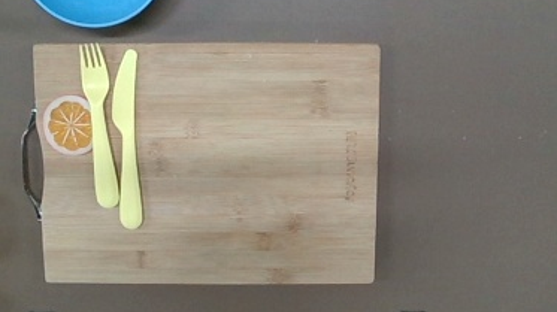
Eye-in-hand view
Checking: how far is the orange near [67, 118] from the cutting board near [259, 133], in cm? Approx. 18.4 cm.
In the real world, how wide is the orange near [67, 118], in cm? Approx. 4.5 cm.
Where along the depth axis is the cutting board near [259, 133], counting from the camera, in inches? Approx. 22.0 in.
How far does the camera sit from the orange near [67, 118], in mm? Approx. 555 mm.
